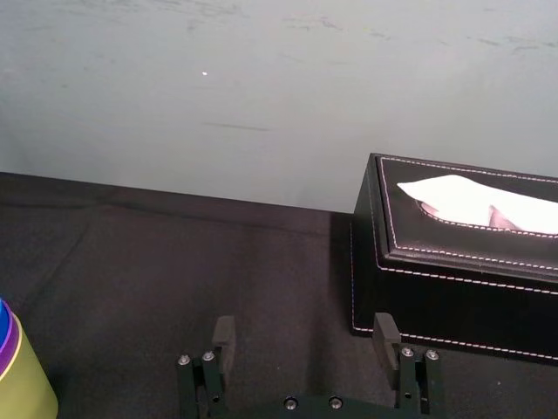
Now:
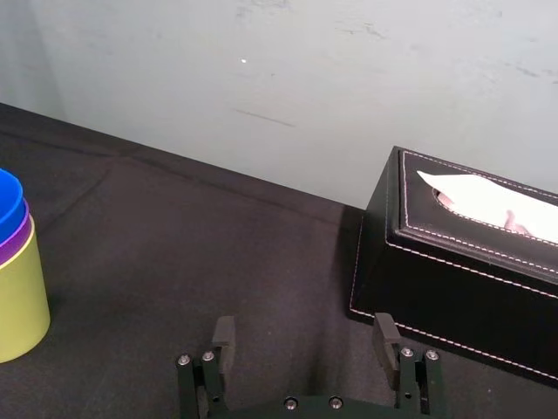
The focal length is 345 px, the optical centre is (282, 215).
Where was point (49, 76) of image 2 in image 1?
[6, 119]
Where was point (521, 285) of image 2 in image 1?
[515, 287]
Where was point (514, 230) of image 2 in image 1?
[500, 226]
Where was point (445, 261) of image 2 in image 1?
[438, 276]
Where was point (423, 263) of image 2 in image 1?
[418, 280]
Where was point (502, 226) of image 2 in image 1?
[488, 225]
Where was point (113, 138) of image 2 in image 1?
[86, 185]
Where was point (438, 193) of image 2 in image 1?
[421, 203]
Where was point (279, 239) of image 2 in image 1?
[272, 264]
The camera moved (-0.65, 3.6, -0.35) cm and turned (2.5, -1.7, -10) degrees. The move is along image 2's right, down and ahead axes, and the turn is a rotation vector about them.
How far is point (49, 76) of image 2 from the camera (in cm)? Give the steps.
Match in image 1: (6, 119)
Lens distortion: small
Without the rotation = (6, 119) rotated by (-2.5, 1.7, 10) degrees = (45, 93)
Shift in y = 93 - 76 = 17 px
Pixels from centre = 93 - 215 = -122 px
Depth = (focal length * move down - pixels from centre * move ahead) / shift = (345 * 3.6 - (-122) * (-0.35)) / 17 = (1242 - 42.7) / 17 = 1199.3 / 17 = 70.5 cm
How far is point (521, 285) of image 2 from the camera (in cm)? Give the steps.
Match in image 1: (515, 287)
Lens distortion: small
Without the rotation = (515, 287) rotated by (-2.5, 1.7, 10) degrees = (515, 346)
Shift in y = 346 - 285 = 61 px
Pixels from centre = 346 - 215 = 131 px
Depth = (focal length * move down - pixels from centre * move ahead) / shift = (345 * 3.6 - 131 * (-0.35)) / 61 = (1242 - (-45.85)) / 61 = 1287.85 / 61 = 21.1 cm
